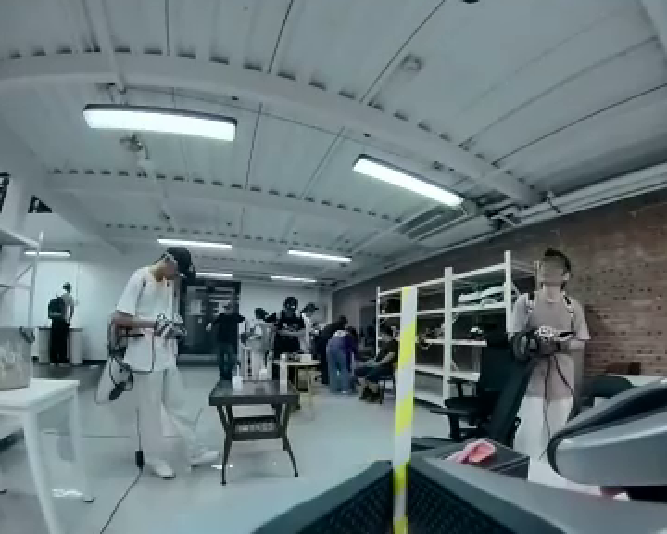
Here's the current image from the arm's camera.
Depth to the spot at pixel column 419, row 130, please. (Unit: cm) It's 234.2 centimeters away.
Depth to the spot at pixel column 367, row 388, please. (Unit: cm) It's 397.5 centimeters away.
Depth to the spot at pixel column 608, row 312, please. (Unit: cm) It's 196.4 centimeters away.
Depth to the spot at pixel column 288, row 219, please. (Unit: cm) It's 461.1 centimeters away.
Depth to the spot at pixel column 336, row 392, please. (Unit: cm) It's 444.2 centimeters away.
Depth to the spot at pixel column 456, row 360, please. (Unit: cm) It's 343.9 centimeters away.
